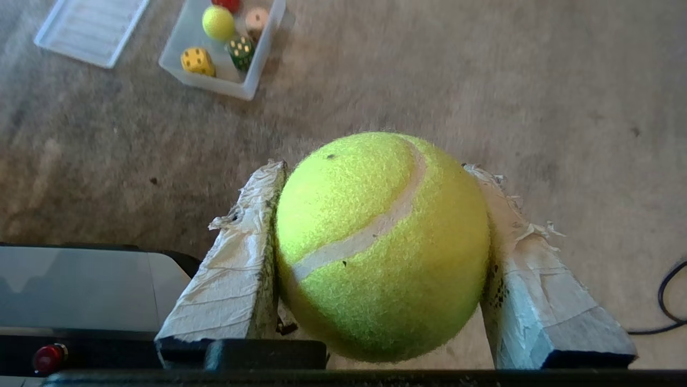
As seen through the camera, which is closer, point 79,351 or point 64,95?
point 79,351

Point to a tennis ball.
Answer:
(382, 244)

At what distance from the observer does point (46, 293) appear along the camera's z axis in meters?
0.400

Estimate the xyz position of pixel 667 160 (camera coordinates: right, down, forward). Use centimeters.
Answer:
(68.3, -7.5, 71.6)

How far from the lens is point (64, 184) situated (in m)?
0.689

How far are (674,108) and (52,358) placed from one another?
1167mm

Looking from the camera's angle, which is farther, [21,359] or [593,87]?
[593,87]

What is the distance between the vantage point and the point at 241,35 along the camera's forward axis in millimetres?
756

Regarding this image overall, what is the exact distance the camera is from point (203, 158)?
70.3 cm

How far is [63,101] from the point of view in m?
0.727

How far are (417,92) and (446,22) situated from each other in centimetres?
19.3

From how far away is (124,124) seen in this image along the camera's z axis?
28.23 inches

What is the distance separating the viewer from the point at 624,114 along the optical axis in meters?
0.736

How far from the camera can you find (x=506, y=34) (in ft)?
2.536

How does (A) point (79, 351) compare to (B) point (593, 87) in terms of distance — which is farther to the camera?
(B) point (593, 87)

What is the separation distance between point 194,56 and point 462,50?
573 millimetres

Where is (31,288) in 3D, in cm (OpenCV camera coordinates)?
(-36.6, 10.9, 40.1)

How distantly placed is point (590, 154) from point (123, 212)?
96.3cm
